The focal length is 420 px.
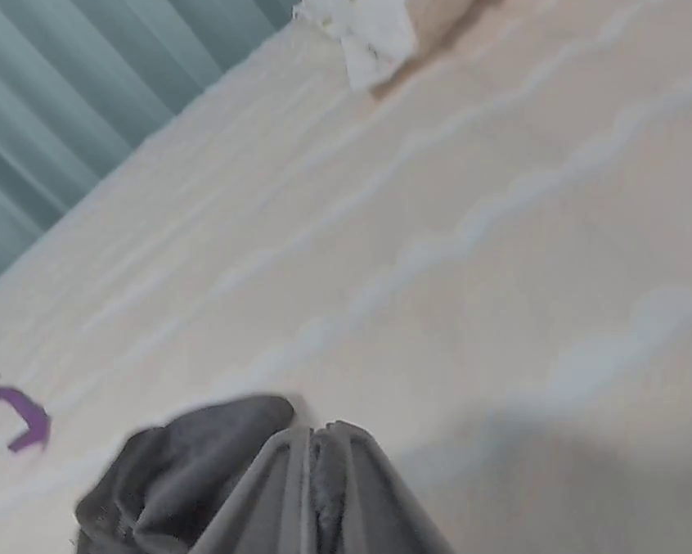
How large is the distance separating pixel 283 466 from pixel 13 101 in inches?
62.22

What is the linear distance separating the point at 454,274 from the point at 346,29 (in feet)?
1.22

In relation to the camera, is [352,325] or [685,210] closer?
[685,210]

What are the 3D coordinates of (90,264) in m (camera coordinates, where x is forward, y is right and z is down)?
(0.494, -0.331, -0.008)

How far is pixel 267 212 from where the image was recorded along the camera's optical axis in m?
0.29

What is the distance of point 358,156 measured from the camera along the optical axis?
268 mm

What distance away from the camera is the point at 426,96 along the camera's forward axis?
266mm

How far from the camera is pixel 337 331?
0.18 m

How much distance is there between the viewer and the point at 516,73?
22.8 centimetres

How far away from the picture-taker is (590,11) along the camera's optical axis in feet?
0.73

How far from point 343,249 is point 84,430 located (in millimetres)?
212

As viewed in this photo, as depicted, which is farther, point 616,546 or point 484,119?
point 484,119

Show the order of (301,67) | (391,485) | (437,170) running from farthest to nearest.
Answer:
(301,67) → (437,170) → (391,485)

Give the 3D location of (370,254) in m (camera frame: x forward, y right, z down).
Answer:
(0.201, 0.012, -0.011)

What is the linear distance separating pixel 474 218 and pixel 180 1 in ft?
4.15

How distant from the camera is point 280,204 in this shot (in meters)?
0.29

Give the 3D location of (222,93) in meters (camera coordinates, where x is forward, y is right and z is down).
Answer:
(0.718, -0.230, -0.338)

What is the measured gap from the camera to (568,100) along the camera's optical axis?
7.43 inches

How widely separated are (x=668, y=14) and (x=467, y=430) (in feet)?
0.80

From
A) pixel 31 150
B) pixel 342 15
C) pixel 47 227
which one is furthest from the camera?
pixel 47 227

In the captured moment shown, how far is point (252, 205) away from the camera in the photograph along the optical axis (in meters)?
0.32

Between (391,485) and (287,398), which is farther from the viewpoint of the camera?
(287,398)

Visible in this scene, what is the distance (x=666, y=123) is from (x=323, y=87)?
1.054 ft
